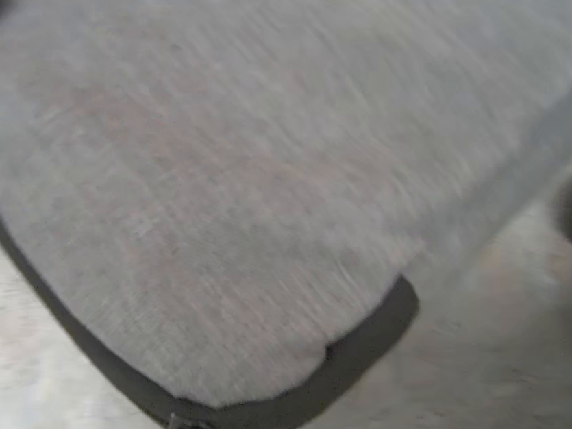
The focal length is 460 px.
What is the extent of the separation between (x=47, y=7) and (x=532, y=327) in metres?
0.179

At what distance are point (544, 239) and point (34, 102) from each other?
169 mm

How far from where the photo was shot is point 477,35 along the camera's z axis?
5.21 inches

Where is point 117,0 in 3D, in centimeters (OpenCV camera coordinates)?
(-4.8, -5.6, 12.2)

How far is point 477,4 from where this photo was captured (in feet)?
0.430

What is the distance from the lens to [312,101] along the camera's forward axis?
0.120 meters

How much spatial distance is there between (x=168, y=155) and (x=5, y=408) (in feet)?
0.327

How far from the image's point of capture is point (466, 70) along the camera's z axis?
0.133 metres

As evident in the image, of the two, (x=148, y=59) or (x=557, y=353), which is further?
(x=557, y=353)

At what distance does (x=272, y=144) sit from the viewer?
4.71 inches

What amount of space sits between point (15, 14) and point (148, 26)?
43 mm

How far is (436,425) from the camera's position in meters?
0.159

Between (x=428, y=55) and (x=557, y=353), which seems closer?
(x=428, y=55)

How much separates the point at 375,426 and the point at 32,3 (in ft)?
0.529

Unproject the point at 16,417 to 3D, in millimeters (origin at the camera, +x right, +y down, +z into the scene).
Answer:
(-90, 63, 140)

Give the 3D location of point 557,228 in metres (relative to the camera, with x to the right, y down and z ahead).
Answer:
(0.088, 0.004, 0.174)

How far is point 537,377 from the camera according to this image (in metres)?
0.165

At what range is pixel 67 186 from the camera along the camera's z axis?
124 millimetres

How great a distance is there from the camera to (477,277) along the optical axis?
6.61 inches
